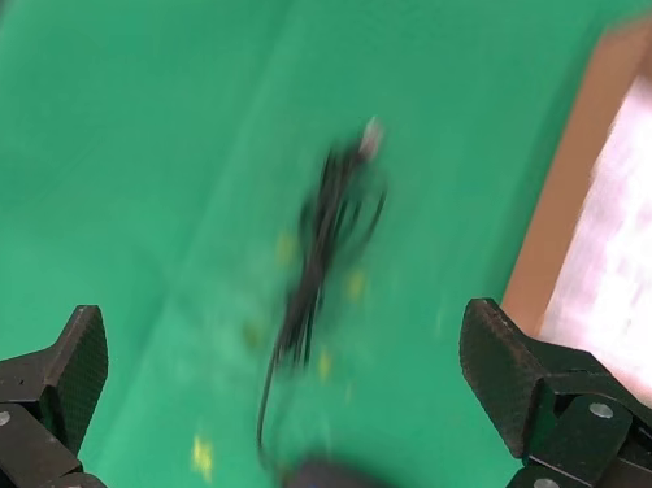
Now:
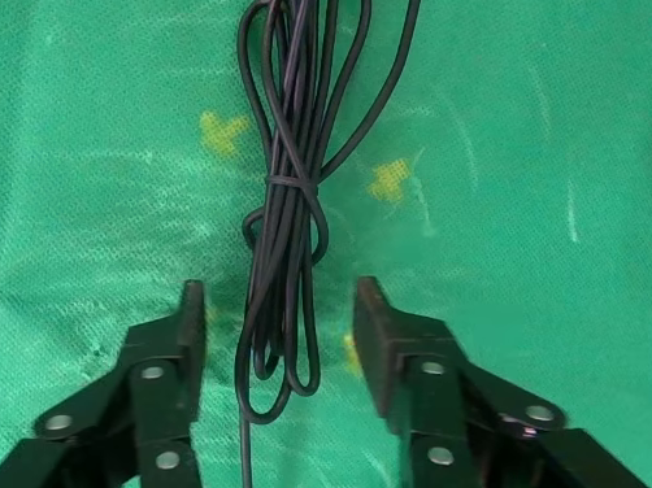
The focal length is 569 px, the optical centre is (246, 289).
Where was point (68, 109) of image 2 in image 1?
[223, 221]
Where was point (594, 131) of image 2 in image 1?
[458, 277]
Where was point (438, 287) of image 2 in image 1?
[373, 337]
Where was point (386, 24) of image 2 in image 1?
[367, 211]
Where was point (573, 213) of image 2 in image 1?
[444, 315]
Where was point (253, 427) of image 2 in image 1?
[272, 388]
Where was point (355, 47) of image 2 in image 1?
[352, 219]
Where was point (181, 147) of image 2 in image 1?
[267, 247]
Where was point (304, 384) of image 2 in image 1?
[301, 371]
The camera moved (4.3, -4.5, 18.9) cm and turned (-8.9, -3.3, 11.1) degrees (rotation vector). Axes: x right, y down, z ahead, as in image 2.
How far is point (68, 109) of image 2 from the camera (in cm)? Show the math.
In image 1: (223, 221)
Lens distortion: small
Corrected for the turn = (223, 221) rotated by (8.9, 3.3, -11.1) degrees = (234, 132)
Parallax in x = 234 − 68 = 166 px
Pixels from centre = 234 − 246 = -12 px
Depth = (focal length × move right − pixels from centre × move ahead) ÷ parallax = (569 × 4.3 − (-12) × 18.9) ÷ 166 = (2446.7 − (-226.8)) ÷ 166 = 2673.5 ÷ 166 = 16.1 cm
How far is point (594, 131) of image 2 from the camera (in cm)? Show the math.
In image 1: (458, 277)
Lens distortion: small
Corrected for the turn = (458, 277) rotated by (8.9, 3.3, -11.1) degrees = (486, 141)
Parallax in x = 486 − 594 = -108 px
Pixels from centre = 486 − 246 = 240 px
Depth = (focal length × move right − pixels from centre × move ahead) ÷ parallax = (569 × 4.3 − 240 × 18.9) ÷ (-108) = (2446.7 − 4536) ÷ (-108) = -2089.3 ÷ (-108) = 19.3 cm
